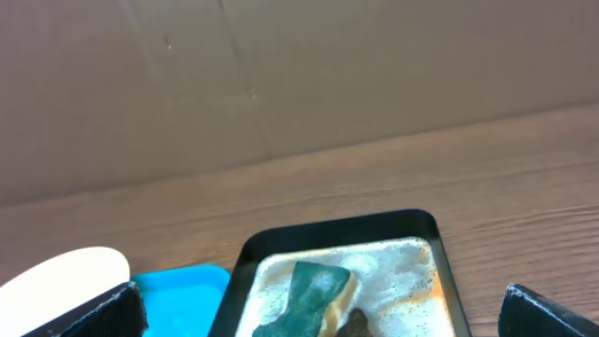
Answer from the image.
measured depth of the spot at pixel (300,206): 50cm
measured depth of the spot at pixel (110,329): 8cm
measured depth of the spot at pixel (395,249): 35cm
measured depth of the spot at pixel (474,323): 27cm
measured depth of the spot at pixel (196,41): 58cm
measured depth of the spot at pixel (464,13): 51cm
